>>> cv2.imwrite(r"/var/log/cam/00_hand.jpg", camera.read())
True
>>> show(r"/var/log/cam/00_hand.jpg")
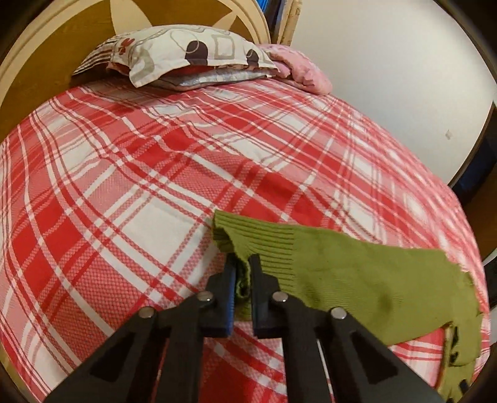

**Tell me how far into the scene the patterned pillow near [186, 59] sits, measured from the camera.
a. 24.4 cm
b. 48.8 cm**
a.

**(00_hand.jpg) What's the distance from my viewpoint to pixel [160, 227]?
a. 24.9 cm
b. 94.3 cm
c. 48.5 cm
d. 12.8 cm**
d.

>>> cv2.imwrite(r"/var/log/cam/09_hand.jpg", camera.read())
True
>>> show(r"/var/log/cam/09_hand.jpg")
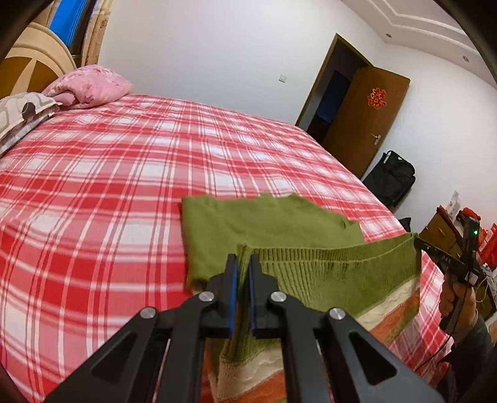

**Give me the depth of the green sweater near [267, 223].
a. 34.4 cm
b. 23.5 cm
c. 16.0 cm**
a.

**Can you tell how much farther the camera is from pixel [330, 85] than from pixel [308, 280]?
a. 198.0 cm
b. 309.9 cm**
b.

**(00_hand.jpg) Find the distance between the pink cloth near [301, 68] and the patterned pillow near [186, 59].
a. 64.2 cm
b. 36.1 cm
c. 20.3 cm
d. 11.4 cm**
a.

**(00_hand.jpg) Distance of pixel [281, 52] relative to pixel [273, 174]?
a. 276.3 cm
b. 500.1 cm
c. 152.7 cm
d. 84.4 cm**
d.

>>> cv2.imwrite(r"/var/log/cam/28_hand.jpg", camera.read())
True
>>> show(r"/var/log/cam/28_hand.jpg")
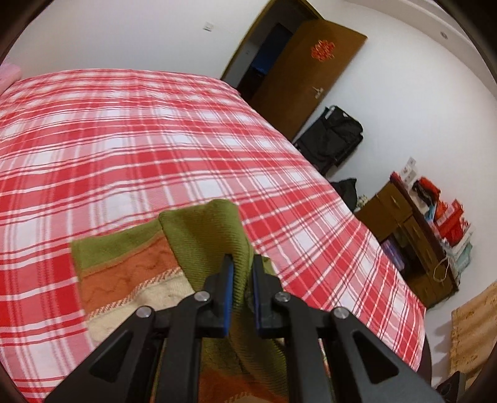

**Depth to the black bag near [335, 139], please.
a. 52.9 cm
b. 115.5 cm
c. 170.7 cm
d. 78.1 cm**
c.

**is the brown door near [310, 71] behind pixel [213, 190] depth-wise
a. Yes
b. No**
a.

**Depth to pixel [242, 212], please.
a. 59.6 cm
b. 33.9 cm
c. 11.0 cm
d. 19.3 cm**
b.

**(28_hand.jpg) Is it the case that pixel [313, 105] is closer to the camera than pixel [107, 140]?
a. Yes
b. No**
b.

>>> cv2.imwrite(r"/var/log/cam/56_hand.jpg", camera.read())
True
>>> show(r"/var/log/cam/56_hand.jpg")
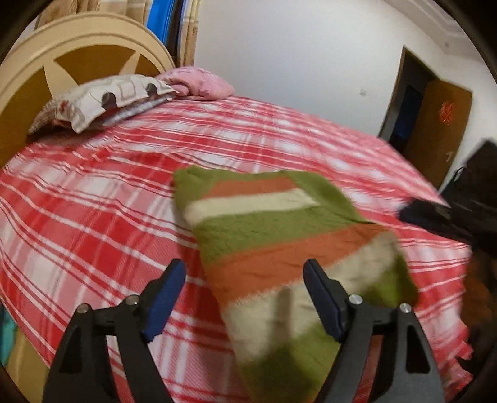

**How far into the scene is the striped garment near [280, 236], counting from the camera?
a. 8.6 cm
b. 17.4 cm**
b.

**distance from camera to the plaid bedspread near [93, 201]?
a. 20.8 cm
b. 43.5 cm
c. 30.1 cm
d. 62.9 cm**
a.

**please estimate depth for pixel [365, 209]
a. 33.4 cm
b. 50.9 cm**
a.

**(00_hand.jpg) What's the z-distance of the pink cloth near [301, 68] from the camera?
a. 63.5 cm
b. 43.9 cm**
a.

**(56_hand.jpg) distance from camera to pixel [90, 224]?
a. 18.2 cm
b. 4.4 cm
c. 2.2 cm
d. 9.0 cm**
a.

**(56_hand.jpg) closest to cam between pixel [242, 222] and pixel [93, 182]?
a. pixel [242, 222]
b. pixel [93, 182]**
a.

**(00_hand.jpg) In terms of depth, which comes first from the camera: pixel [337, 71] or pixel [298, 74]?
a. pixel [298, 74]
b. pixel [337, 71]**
a.

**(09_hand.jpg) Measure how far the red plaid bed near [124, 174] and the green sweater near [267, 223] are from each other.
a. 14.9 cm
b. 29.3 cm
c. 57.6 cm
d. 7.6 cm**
b.

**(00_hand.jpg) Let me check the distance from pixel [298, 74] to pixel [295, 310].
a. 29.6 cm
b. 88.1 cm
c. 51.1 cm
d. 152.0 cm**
b.

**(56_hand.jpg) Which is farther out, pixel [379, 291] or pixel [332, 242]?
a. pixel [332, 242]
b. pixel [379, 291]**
a.

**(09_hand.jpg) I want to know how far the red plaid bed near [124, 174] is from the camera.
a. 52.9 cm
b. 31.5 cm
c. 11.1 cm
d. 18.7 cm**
b.

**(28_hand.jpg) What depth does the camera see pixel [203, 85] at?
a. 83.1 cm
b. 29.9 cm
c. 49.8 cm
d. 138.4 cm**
a.

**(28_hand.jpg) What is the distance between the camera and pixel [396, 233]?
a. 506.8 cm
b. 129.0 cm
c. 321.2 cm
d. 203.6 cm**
b.

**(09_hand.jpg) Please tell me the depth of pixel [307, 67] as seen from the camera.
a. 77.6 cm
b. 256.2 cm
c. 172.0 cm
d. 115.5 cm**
c.

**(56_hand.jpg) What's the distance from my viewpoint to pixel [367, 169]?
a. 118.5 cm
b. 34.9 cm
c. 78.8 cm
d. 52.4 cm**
d.

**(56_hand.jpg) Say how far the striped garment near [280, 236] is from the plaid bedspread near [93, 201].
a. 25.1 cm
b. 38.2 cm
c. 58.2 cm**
a.

